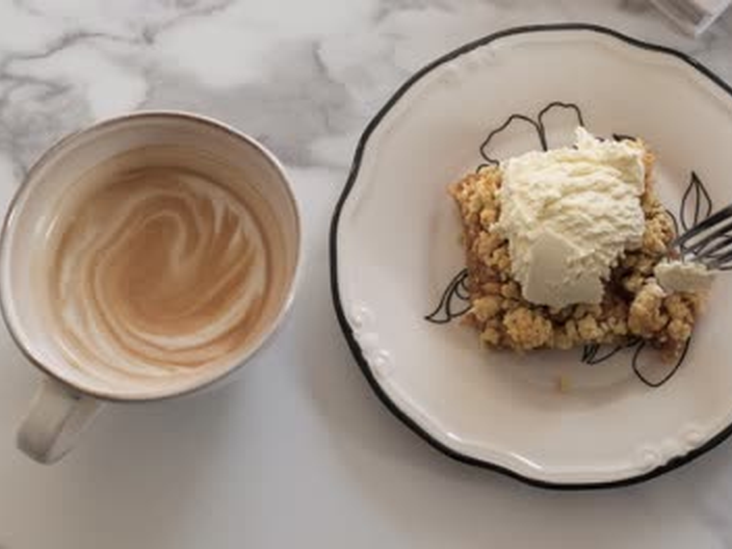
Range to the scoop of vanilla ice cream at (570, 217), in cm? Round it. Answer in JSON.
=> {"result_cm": 73}
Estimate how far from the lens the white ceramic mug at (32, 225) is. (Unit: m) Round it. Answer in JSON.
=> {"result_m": 0.71}
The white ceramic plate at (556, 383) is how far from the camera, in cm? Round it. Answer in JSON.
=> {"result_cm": 74}
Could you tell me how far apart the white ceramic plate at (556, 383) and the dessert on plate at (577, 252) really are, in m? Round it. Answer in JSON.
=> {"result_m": 0.06}
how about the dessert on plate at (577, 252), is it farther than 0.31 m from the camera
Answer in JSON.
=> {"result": true}
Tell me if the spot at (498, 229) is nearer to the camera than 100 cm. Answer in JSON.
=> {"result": true}
